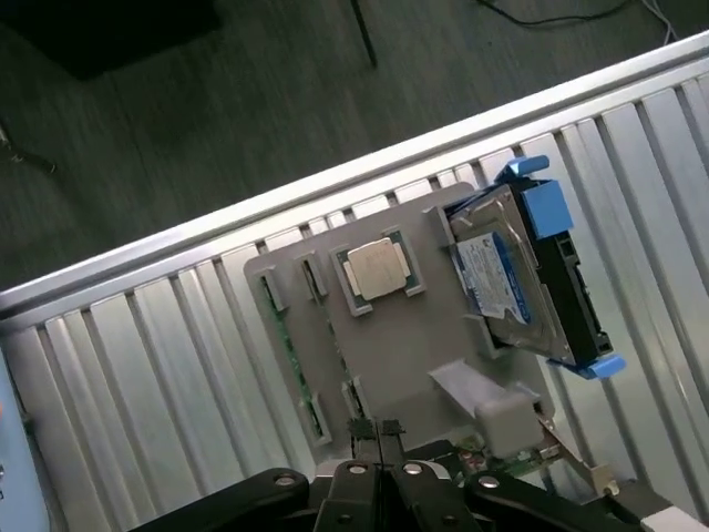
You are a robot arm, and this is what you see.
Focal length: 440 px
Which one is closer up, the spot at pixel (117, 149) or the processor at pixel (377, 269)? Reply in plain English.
The processor at pixel (377, 269) is nearer.

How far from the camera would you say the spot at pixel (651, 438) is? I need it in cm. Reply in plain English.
38.1cm or so.

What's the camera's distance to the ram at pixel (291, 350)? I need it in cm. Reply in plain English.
Looks like 35.4cm.

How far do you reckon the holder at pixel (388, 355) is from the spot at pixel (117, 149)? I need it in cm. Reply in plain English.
roughly 115.5cm

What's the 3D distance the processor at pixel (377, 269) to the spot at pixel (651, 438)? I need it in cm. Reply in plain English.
About 28.7cm, straight-line.

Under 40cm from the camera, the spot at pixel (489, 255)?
Yes

